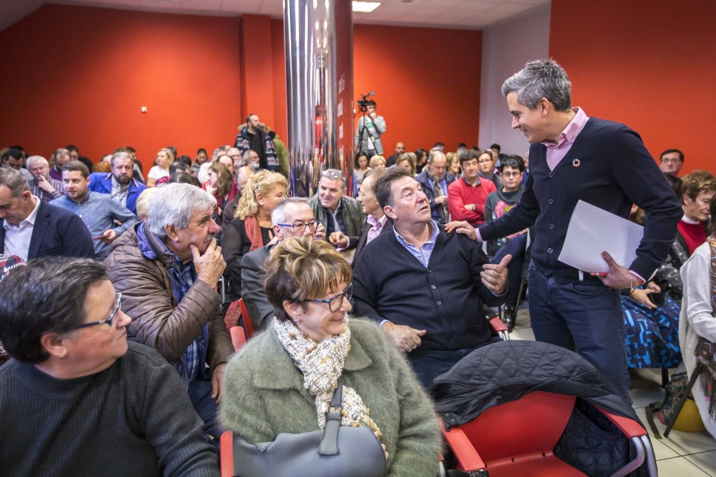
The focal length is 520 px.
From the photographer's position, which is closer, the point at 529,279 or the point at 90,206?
the point at 529,279

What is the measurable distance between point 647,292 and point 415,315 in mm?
1729

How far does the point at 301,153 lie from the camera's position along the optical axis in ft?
11.1

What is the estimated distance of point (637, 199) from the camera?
5.48 feet

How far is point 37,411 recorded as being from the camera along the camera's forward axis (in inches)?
46.6

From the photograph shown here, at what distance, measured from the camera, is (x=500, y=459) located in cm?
169

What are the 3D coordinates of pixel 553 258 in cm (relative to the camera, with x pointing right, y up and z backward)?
(70, -7, -183)

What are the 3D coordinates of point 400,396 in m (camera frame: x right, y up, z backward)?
(0.12, -0.45, -1.47)

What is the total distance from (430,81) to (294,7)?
9186 mm

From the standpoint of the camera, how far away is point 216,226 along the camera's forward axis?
2.06 meters

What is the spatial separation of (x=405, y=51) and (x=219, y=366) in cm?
1078

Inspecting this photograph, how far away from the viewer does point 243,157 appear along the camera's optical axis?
307 inches

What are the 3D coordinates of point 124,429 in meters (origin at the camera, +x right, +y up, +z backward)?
(-0.57, -0.47, -1.26)

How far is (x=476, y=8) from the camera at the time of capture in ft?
32.7

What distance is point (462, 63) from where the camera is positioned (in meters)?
12.0

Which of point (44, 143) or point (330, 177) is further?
point (44, 143)

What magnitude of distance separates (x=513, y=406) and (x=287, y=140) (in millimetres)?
2461

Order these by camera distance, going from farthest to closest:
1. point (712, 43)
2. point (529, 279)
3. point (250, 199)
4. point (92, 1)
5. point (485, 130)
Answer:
point (485, 130)
point (92, 1)
point (712, 43)
point (250, 199)
point (529, 279)

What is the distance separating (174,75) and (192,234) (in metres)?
9.75

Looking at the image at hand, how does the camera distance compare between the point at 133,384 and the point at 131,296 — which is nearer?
the point at 133,384

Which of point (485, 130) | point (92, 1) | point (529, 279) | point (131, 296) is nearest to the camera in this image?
point (131, 296)

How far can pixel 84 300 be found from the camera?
118 centimetres

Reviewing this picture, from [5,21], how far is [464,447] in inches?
439
